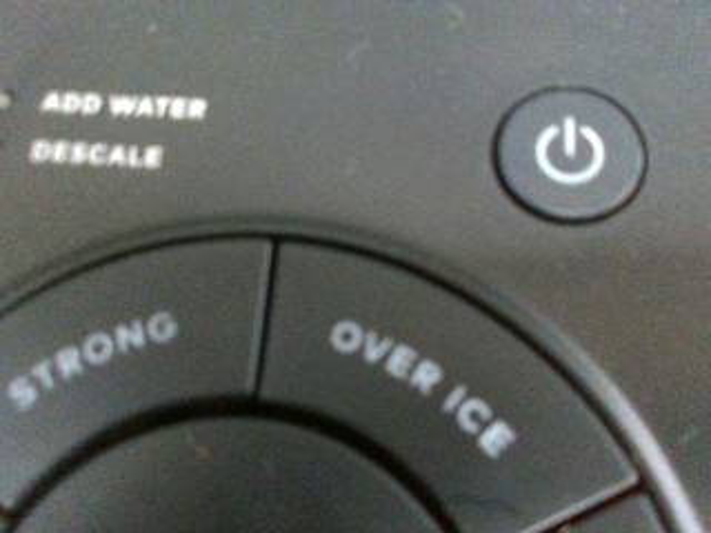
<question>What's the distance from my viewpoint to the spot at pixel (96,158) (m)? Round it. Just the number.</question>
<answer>0.06</answer>
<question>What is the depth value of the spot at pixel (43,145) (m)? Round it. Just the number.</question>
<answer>0.06</answer>
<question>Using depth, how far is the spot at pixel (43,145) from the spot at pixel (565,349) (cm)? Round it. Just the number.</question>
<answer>5</answer>
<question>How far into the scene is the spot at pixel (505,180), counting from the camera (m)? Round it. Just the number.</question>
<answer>0.06</answer>
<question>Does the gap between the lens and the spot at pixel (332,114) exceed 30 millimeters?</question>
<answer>Yes.</answer>
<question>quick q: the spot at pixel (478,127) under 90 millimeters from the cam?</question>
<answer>Yes.</answer>
